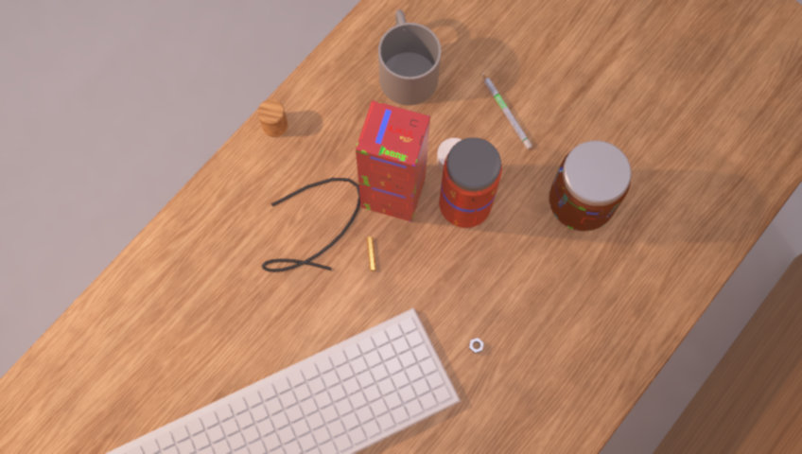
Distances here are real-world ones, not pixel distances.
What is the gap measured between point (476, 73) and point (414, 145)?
292mm

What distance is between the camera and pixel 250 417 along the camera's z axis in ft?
3.902

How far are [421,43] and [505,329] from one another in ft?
1.306

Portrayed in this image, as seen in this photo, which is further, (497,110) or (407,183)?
(497,110)

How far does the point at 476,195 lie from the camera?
115.7 centimetres

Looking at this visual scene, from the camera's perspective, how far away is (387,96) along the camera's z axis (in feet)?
4.380

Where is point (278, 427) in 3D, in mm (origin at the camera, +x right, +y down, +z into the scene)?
(-147, 242, 1186)

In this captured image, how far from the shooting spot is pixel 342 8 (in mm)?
2147

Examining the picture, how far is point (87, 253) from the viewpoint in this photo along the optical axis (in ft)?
6.478

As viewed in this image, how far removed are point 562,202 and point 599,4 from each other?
332 mm

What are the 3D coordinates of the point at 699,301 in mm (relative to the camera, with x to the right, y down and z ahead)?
(380, 95, 1254)

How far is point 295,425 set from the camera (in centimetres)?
118.7

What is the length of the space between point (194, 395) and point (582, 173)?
1.794 ft

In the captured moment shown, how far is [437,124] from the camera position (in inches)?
52.23

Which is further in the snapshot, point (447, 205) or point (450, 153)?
point (447, 205)

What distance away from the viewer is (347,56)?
1357mm

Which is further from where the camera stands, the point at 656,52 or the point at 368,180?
the point at 656,52

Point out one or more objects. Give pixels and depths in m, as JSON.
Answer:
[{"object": "jar", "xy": [590, 185], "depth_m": 1.185}, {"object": "box", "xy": [392, 160], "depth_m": 1.095}]
